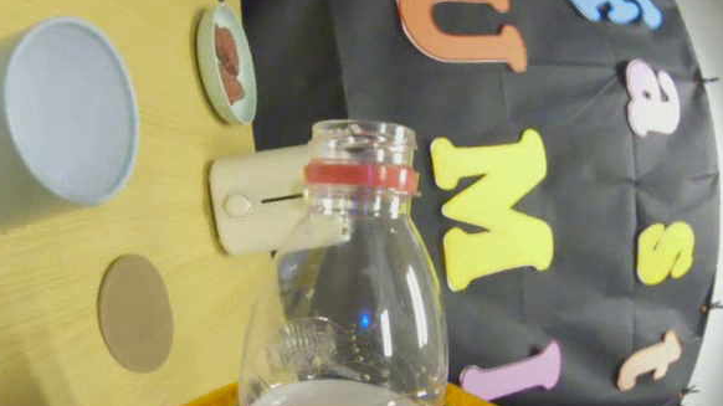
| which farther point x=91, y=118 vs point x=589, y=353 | Point x=589, y=353. |
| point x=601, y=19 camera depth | 89.8 cm. |
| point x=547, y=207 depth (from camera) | 89.0 cm. |
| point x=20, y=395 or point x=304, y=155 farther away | Point x=304, y=155. |
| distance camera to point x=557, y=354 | 91.9 cm. |
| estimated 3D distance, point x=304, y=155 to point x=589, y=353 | 100.9 cm. |
